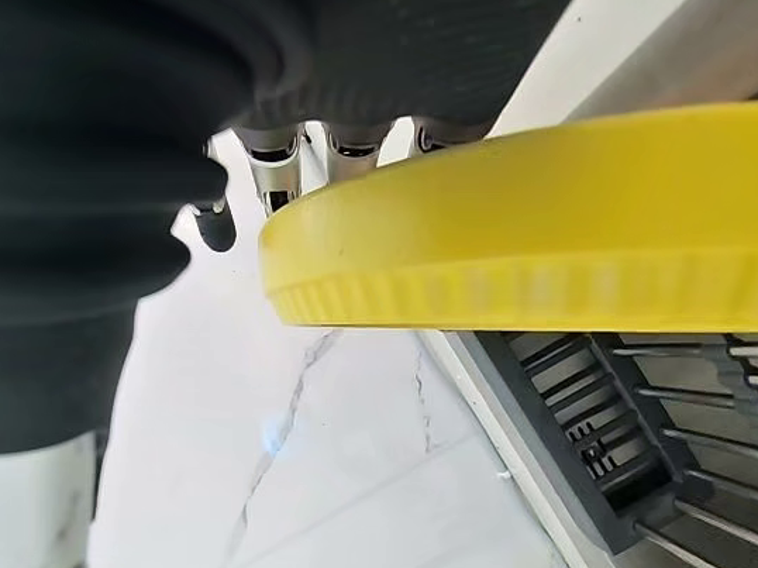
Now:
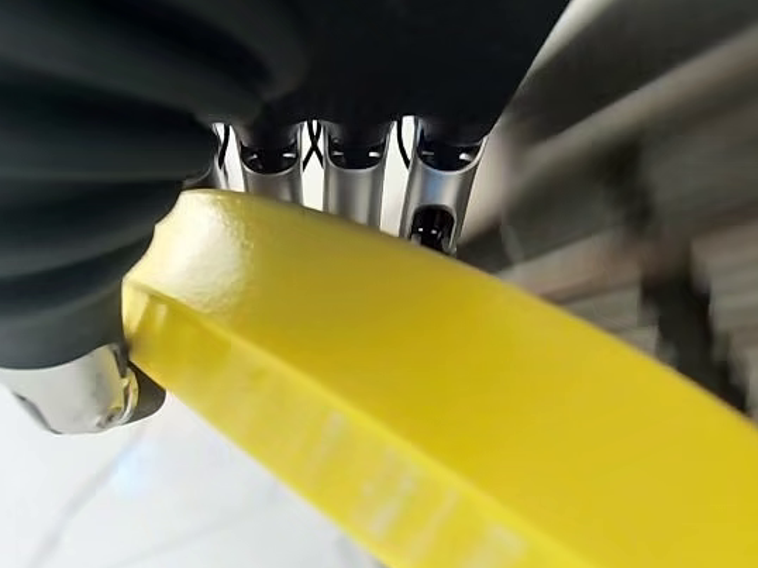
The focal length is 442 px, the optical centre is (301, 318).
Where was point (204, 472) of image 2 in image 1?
[353, 442]
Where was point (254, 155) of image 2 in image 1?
on the gripper
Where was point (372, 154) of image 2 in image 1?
on the gripper
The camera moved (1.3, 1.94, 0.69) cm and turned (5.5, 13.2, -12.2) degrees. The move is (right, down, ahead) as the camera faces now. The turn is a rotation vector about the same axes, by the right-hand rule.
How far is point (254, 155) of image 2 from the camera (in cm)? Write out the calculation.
Same point in image 1: it moves with the camera, so can't triangulate
Estimated depth ≈ 11.3 cm
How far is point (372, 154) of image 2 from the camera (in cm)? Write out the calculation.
Same point in image 1: it moves with the camera, so can't triangulate
Estimated depth ≈ 11.5 cm
